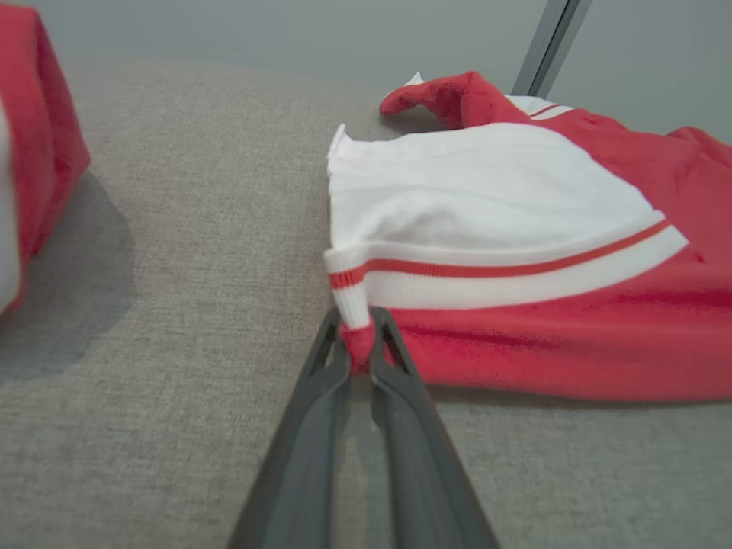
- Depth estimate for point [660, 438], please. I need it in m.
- 0.121 m
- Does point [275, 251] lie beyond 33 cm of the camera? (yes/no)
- no
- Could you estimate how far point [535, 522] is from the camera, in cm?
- 10.3 cm
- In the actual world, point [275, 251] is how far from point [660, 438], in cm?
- 15.0 cm
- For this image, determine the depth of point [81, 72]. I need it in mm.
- 265 mm
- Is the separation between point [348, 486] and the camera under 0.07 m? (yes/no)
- no
